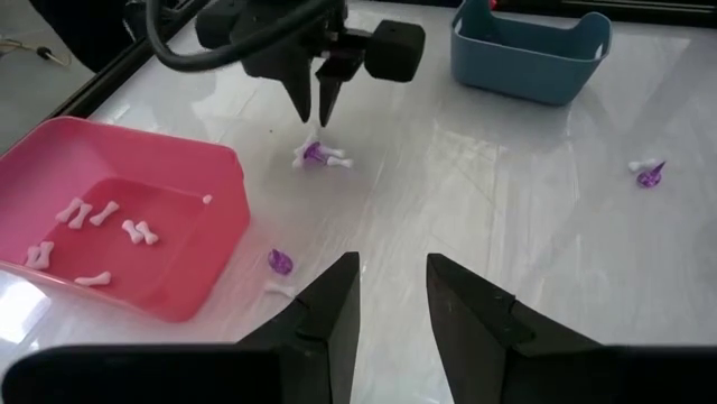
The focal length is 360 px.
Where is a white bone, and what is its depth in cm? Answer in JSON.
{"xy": [113, 207], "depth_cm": 31.8}
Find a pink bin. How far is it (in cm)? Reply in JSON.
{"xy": [98, 163], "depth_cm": 33.4}
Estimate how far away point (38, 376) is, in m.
0.035
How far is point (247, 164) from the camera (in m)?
0.354
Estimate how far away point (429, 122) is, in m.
0.378
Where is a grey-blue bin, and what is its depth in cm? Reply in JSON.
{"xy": [521, 60], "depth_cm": 35.3}
